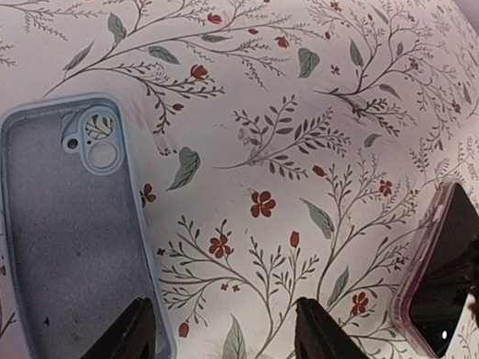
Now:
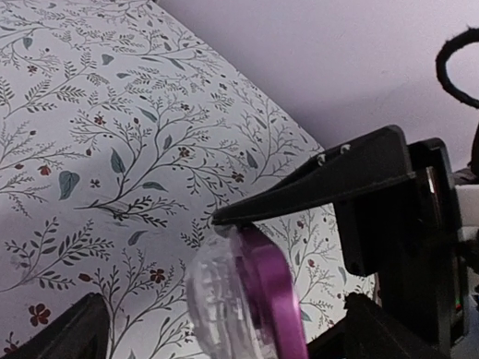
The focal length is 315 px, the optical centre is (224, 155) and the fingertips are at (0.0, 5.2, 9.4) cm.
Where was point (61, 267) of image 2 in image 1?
[295, 153]
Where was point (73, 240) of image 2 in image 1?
[311, 125]
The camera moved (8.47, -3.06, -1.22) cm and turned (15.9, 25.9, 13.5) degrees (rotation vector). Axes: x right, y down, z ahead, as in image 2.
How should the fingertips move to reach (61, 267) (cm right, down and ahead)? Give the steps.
Same point in image 1: (295, 153)
Lens distortion: too large to triangulate
Depth: about 20.7 cm
Right of the camera: about -12.4 cm
Down from the camera: about 8.5 cm
Offset = (right, down, depth) - fingertips = (-12.4, 8.5, 20.7) - (0.0, 5.2, 9.4) = (-12.4, 3.3, 11.3) cm
Between the fingers? no
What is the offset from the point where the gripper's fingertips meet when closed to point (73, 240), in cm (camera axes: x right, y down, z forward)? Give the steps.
Same point in image 1: (311, 125)
Lens distortion: too large to triangulate
Depth: about 22.8 cm
Right of the camera: about -12.2 cm
Down from the camera: about 6.9 cm
Offset = (right, down, depth) - fingertips = (-12.2, 6.9, 22.8) - (0.0, 5.2, 9.4) = (-12.2, 1.7, 13.4) cm
Between the fingers? no
